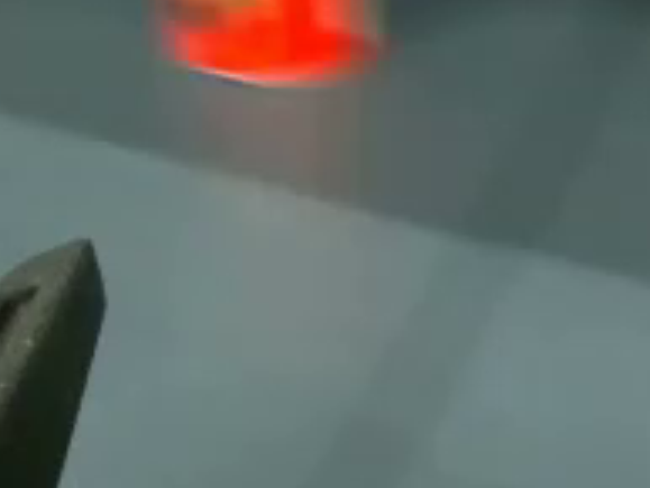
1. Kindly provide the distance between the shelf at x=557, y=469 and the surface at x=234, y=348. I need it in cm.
9.3 cm.
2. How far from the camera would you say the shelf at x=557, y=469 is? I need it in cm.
25.5 cm.
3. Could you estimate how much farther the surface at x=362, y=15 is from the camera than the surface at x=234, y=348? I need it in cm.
13.5 cm.
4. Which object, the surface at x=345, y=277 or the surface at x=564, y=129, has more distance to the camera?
The surface at x=564, y=129.
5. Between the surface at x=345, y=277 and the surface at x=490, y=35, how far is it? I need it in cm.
14.6 cm.
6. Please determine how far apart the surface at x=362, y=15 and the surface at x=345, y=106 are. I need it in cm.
6.3 cm.
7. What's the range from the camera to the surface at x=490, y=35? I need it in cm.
41.8 cm.
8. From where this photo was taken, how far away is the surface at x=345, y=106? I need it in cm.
38.6 cm.
